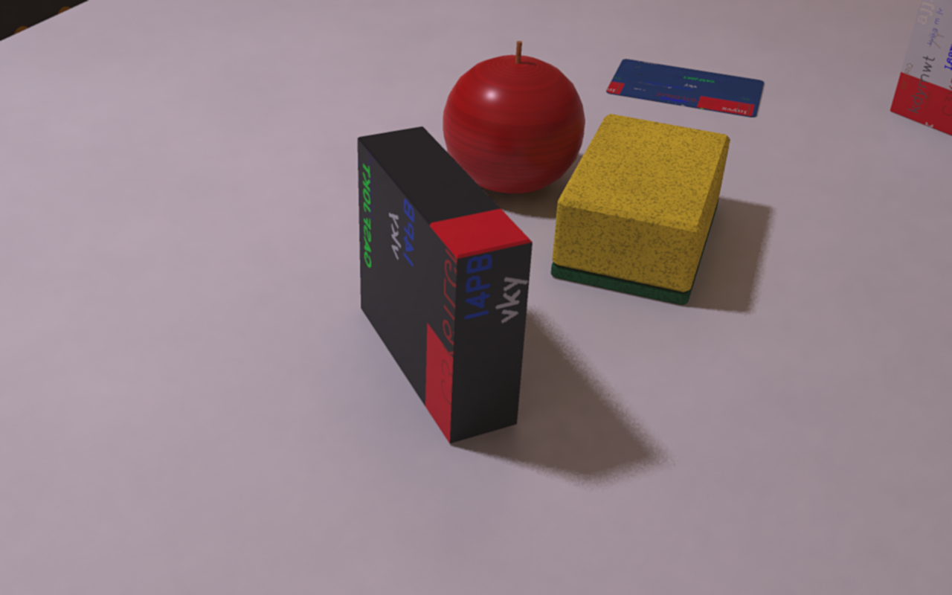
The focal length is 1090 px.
The camera sees the card seen at (687, 88) at a depth of 63.6 centimetres.
For point (194, 251) versus point (621, 59), closer to the camera is point (194, 251).
Behind the box seen at (442, 280), at a greater camera distance, sits the sponge seen at (639, 208), by 9.3 centimetres.
